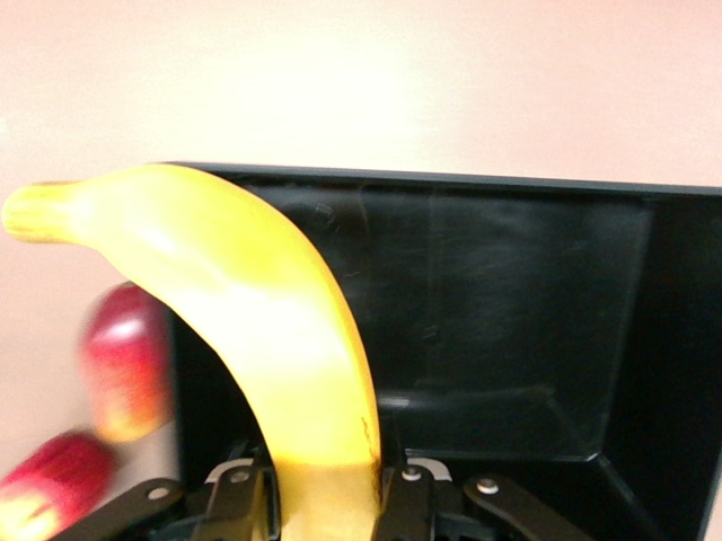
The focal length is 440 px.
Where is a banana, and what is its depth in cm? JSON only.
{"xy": [209, 248], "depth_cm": 10.2}
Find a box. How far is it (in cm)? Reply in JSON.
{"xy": [537, 315], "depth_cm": 33.2}
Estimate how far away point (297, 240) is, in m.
0.116
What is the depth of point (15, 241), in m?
0.322
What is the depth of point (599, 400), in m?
0.352
